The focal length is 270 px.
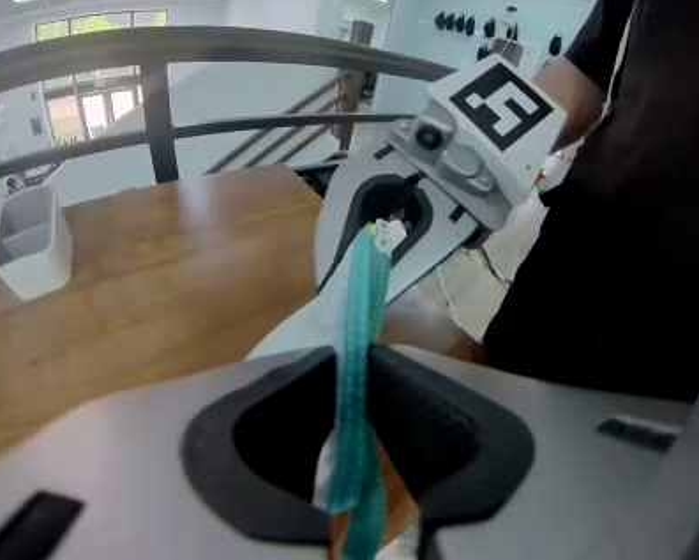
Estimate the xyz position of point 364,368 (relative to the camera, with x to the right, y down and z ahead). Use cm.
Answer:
(0.6, 3.6, 11.0)

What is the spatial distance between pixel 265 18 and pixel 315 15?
1372 mm

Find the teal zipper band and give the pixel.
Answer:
[357, 370]

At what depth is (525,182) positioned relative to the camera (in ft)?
0.420

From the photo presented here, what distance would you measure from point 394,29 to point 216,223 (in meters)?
4.152

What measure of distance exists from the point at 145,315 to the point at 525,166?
37.4 centimetres

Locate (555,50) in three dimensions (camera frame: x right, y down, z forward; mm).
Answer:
(2388, -2417, 1796)

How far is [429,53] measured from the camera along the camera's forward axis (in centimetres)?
273.2

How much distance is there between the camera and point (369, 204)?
174 mm

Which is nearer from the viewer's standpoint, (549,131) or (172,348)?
(549,131)

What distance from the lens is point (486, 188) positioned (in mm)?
147

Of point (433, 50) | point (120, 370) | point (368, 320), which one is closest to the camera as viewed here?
point (368, 320)

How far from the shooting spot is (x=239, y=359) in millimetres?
259

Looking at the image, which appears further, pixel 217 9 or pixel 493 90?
pixel 217 9

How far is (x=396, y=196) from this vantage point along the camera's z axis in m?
0.181

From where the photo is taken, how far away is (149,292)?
0.281 m

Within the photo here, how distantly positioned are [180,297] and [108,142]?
18.70 inches

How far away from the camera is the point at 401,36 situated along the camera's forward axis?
2734 millimetres
